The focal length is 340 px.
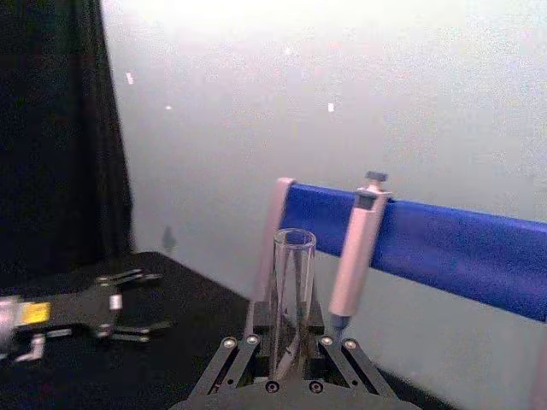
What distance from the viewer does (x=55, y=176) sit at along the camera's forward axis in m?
0.878

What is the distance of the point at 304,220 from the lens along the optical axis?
0.384m

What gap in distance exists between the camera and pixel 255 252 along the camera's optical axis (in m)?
0.639

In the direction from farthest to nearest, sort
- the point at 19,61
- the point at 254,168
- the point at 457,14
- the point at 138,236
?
the point at 138,236, the point at 19,61, the point at 254,168, the point at 457,14

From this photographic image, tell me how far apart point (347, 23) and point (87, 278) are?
71.6 cm

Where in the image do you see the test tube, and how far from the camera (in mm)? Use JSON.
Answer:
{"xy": [293, 283], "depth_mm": 135}

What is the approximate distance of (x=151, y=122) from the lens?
0.825m

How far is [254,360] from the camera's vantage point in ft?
0.424

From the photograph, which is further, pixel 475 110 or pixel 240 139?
pixel 240 139

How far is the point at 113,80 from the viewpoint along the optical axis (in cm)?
92.7

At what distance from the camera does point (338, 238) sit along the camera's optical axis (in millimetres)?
350

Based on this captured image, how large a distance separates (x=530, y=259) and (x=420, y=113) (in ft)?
0.687

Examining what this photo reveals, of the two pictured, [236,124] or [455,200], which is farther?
[236,124]

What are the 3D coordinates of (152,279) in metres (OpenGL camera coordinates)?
(-0.153, -0.096, -0.431)

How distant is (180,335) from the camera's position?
1.814 ft

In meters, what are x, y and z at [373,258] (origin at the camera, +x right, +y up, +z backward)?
(0.097, -0.051, -0.320)

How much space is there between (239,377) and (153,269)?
2.449 feet

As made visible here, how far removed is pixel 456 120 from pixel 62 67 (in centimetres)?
93.0
